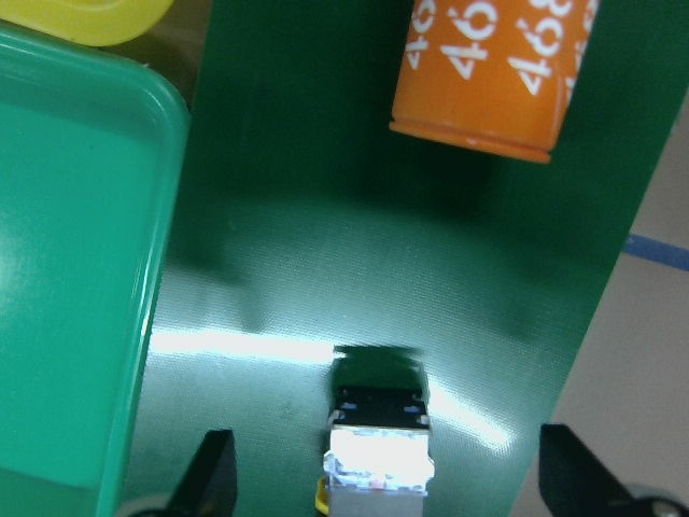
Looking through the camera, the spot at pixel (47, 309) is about 25.1 cm away.
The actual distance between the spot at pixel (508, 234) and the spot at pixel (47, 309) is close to 22.4 cm.
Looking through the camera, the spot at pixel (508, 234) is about 16.6 cm away.
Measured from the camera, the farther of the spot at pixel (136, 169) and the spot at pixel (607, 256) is the spot at pixel (136, 169).
